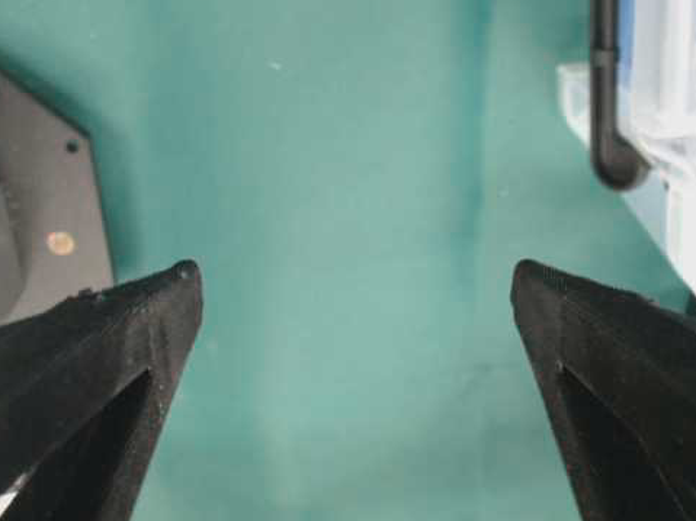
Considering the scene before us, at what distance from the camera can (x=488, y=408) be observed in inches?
19.05

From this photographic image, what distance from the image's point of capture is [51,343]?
116 mm

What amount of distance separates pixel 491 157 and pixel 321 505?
0.705 feet

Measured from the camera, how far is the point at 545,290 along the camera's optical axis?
0.14m

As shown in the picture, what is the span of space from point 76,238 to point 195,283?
27.0 centimetres

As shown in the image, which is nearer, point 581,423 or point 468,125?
point 581,423

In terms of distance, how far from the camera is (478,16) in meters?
0.39

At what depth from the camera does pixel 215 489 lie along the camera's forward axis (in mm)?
498

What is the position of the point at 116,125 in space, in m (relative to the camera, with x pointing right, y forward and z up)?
(-0.102, 0.406, 0.060)

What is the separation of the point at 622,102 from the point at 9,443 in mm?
245

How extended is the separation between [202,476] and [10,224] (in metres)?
0.17

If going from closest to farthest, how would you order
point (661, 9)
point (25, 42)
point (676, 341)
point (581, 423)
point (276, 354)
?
point (676, 341) < point (581, 423) < point (661, 9) < point (25, 42) < point (276, 354)

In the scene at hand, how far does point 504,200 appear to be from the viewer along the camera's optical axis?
1.418 feet

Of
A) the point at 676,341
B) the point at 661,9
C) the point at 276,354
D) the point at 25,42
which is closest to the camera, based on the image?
the point at 676,341

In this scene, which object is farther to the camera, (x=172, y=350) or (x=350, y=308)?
(x=350, y=308)

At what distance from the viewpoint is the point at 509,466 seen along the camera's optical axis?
1.645 ft

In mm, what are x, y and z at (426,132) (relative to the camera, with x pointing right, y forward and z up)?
(35, 416, 58)

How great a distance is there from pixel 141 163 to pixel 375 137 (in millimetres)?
106

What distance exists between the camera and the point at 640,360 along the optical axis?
109mm

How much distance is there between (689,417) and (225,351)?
0.38m

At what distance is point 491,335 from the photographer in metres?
0.46

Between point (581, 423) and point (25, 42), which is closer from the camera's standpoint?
point (581, 423)

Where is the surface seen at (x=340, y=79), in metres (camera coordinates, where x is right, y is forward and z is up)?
(-0.003, 0.402, 0.079)
